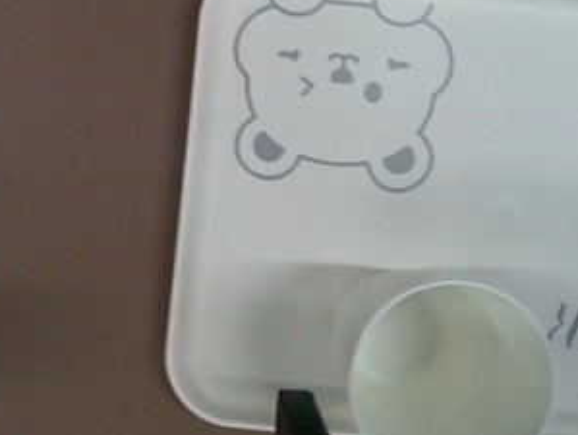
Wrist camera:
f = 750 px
Input: Less than 100mm from the camera: is that where the spot at (57,420) is?
Output: No.
Input: At what distance from the camera does the spot at (271,37) appear? Answer in mm.
Output: 352mm.
Input: Looking at this photo, what's the depth of the spot at (176,207)? Answer in mm.
Output: 356mm.
Input: Is it more than 200mm from the camera to the spot at (540,196)?
Output: Yes.
Input: In this picture, how far from the camera is the spot at (341,395)? Answer in mm.
Output: 372mm.
Input: How far away does the spot at (246,57) sit from the point where this was shot? Answer in mm.
Output: 351mm.
